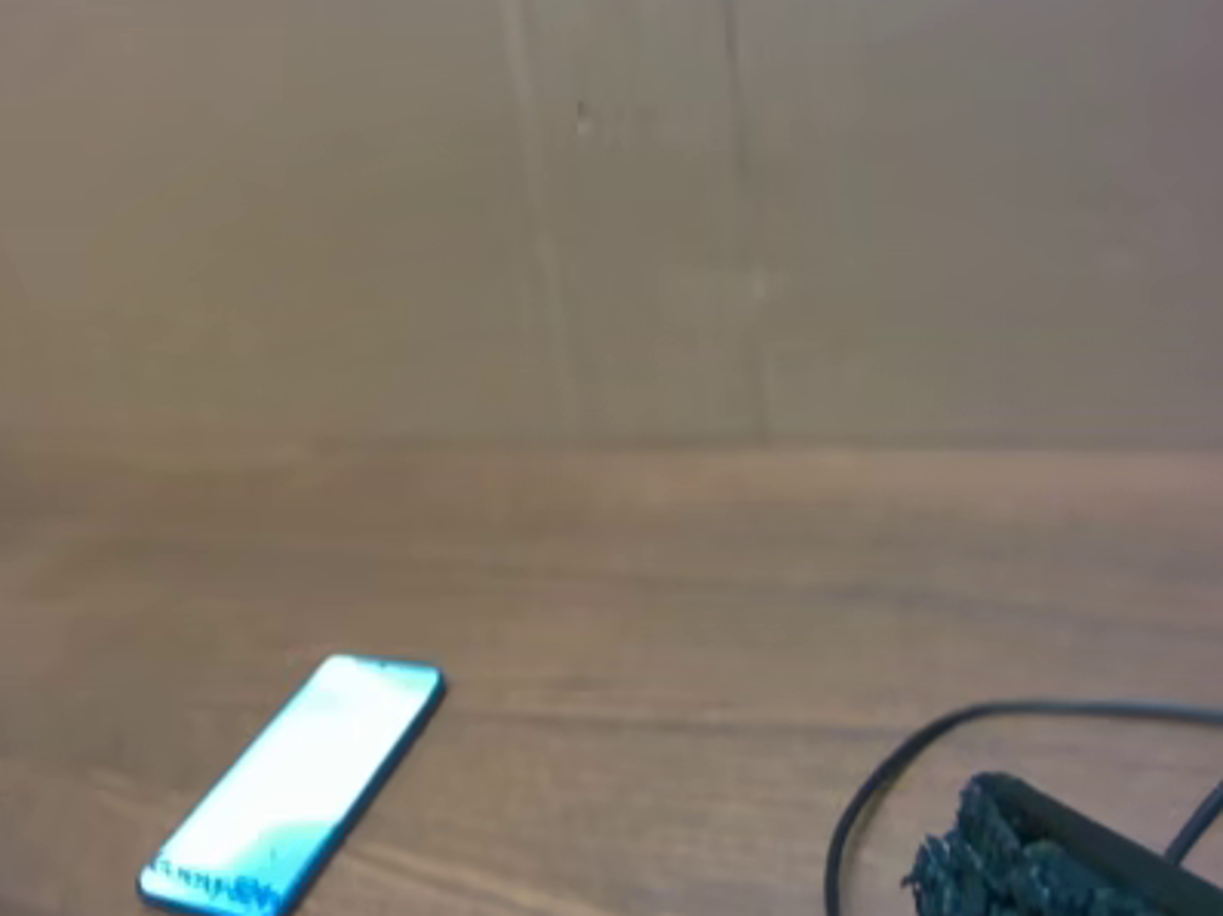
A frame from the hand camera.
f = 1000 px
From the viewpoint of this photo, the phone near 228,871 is 0.42 meters away.
